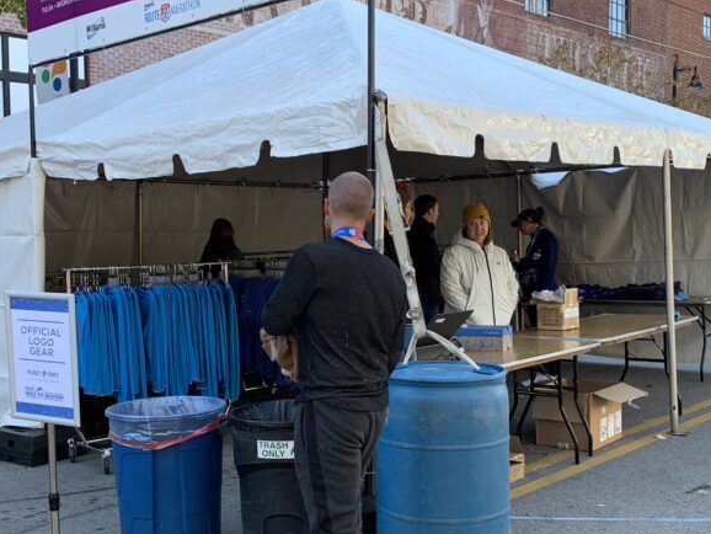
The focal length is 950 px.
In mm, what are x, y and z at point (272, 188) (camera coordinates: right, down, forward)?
(-1130, -1054, 12948)

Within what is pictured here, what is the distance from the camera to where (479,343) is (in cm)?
704

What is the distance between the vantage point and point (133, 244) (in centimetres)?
1180

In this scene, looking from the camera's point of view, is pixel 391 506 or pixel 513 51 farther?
pixel 513 51

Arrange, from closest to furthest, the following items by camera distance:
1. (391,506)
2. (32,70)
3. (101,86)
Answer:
(391,506) → (32,70) → (101,86)

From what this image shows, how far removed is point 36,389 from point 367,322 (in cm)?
147

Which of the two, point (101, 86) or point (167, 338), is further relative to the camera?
point (101, 86)

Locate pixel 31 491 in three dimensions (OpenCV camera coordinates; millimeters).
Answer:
(-2318, 1605, 6669)

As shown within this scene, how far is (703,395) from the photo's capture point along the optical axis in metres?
9.99

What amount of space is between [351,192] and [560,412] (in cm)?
409

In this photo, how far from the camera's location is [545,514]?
597cm

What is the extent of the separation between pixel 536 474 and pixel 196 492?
2.94 m

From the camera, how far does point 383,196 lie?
213 inches

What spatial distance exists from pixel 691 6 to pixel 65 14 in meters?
32.1

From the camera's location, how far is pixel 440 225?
1407 cm

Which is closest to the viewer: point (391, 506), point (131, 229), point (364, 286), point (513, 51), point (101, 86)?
point (364, 286)

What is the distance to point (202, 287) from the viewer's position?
8.08 m

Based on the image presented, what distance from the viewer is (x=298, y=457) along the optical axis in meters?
4.08

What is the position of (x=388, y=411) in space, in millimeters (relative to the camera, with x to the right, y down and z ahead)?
(153, 679, 4435)

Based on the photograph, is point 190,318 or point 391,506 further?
point 190,318

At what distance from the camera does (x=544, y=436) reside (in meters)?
7.86

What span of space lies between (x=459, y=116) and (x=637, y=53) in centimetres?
2795

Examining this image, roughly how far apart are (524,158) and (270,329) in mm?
3235
